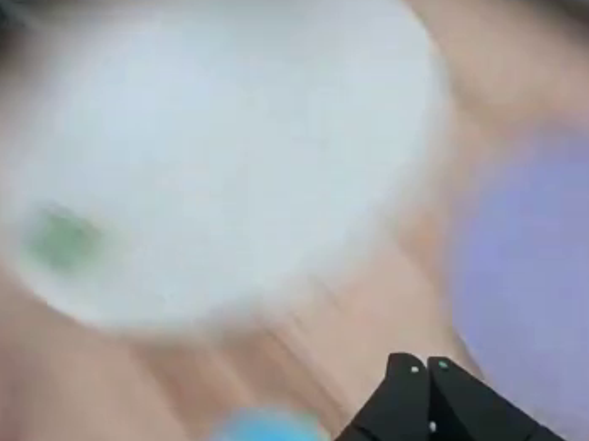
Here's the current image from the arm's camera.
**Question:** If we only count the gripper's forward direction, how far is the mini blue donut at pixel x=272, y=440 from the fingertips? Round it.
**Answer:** 15 centimeters.

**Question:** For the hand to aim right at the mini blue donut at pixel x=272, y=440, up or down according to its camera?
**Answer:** Down.

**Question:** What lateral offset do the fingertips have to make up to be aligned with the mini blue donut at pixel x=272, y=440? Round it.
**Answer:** 6 centimeters to the left.

